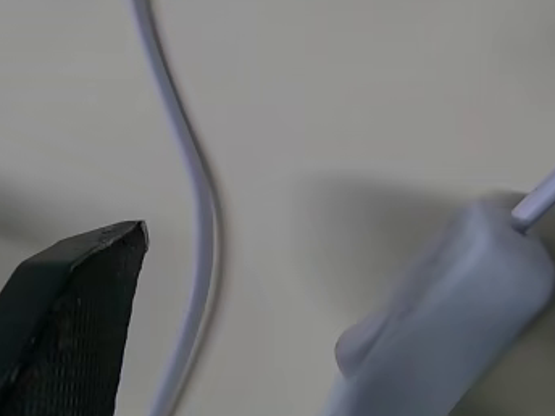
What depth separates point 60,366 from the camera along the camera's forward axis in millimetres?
71

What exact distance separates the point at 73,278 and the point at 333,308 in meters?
0.068

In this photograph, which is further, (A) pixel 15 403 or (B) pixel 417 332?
(B) pixel 417 332

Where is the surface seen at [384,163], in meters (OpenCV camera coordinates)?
(0.021, -0.009, 0.124)

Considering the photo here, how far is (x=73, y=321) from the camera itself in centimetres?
7.5

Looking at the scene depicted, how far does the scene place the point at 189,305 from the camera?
0.524 feet

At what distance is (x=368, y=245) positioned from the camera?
126 millimetres

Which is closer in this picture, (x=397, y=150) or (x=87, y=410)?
(x=87, y=410)

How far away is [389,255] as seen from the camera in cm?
12.3

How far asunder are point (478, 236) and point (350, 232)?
1.51 inches

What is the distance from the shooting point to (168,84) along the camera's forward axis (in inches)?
6.60

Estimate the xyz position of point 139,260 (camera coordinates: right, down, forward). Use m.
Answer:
(-0.022, 0.008, 0.103)

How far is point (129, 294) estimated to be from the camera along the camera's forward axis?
98 mm

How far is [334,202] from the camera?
0.132 metres

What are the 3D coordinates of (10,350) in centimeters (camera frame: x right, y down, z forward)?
(-2.6, 1.4, 6.5)

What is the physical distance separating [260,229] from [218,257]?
0.016 m

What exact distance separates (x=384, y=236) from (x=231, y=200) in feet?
0.143

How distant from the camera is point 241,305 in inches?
5.90

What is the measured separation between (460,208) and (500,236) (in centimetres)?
1.9

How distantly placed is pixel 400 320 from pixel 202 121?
8.1cm
